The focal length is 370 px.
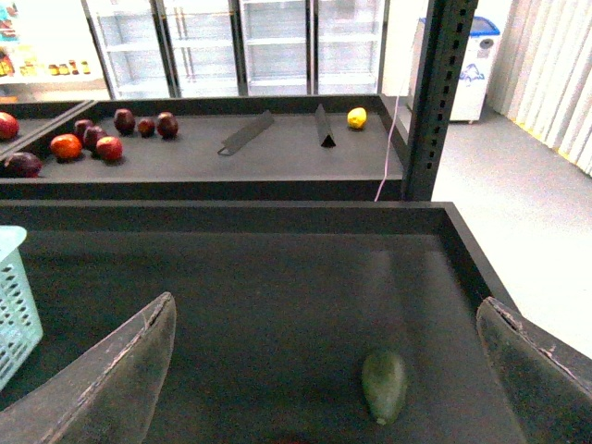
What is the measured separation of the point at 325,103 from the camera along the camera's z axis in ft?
4.730

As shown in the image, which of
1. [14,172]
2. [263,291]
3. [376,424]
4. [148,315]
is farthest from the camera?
[14,172]

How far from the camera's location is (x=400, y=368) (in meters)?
0.478

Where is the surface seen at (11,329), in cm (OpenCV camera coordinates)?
(-38.9, 14.1, 49.8)

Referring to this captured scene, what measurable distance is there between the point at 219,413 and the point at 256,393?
0.053 metres

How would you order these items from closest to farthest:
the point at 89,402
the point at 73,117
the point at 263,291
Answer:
the point at 89,402 < the point at 263,291 < the point at 73,117

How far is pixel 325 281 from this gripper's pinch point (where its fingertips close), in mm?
590

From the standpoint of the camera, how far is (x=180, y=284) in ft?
2.241

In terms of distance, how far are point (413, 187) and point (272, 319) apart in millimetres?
401

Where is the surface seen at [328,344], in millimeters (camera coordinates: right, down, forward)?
(49, 179, 558)

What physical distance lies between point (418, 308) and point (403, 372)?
16.8cm

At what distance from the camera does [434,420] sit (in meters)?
0.452

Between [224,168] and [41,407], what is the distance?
1.035m

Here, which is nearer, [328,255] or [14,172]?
[328,255]

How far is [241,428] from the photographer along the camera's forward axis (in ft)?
1.496

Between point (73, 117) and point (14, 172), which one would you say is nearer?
point (14, 172)

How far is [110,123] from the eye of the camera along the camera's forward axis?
143.1 cm

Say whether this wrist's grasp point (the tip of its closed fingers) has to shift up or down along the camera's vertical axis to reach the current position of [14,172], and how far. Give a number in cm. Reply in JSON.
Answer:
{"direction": "up", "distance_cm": 17.4}

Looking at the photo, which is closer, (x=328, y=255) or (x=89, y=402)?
(x=89, y=402)

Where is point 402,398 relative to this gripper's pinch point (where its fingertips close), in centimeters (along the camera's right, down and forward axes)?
(12.6, 19.4, 36.0)

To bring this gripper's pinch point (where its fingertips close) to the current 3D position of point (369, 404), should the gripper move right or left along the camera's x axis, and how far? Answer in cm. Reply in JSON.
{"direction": "right", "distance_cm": 8.5}

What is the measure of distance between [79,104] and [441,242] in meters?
1.460

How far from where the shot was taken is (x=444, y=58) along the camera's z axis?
61.3cm

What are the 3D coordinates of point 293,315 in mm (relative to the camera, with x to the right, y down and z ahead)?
(-5, 149, 613)

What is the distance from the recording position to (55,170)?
1.088 metres

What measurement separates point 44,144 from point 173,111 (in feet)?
1.570

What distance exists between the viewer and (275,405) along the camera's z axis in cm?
47.9
